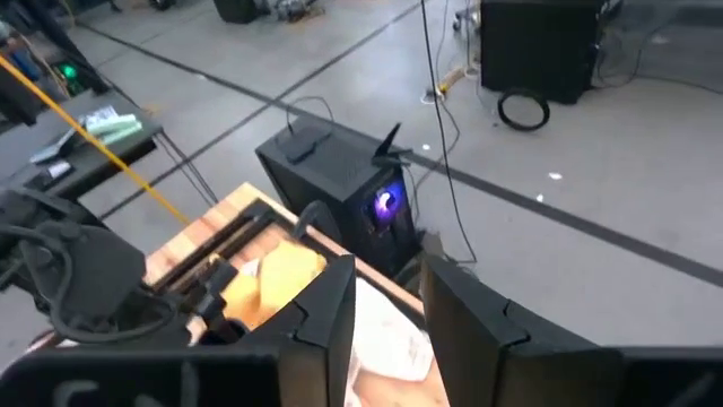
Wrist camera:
Is the separation between the spot at (452, 328) and the camera under 5.3 cm? (yes/no)
no

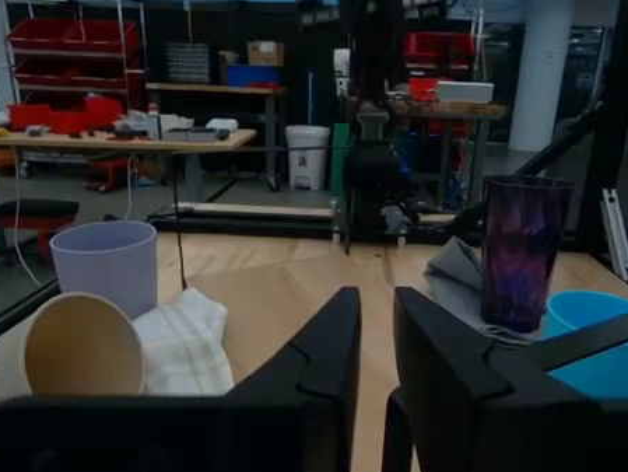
Is the separation between the spot at (44, 184) and the camera under 700 cm? (yes/no)
yes

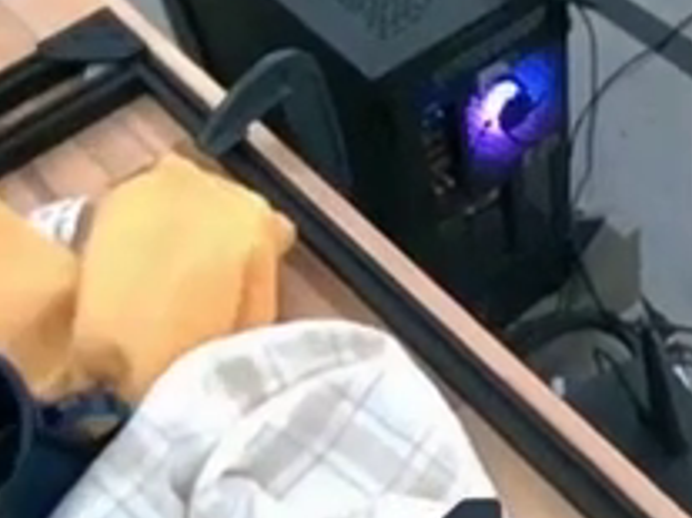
Is the separation between the spot at (683, 369) and the camera under 64 cm? (yes/no)
no

